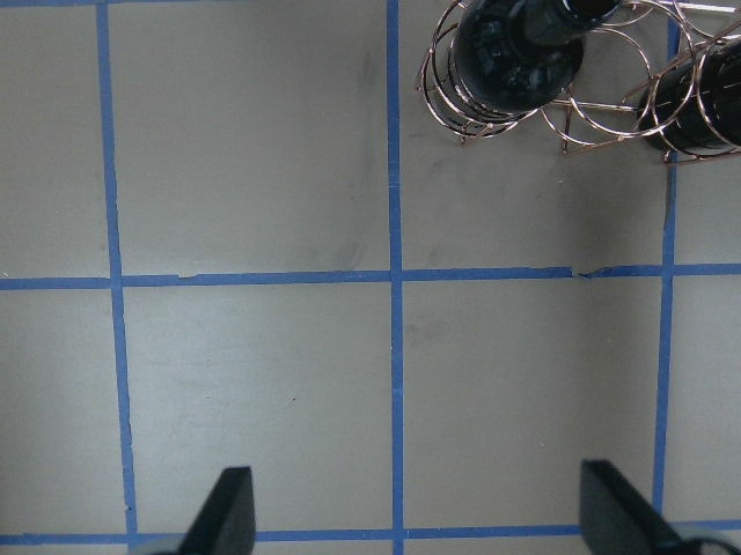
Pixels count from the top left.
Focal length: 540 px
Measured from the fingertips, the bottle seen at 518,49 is twenty-one centimetres away.
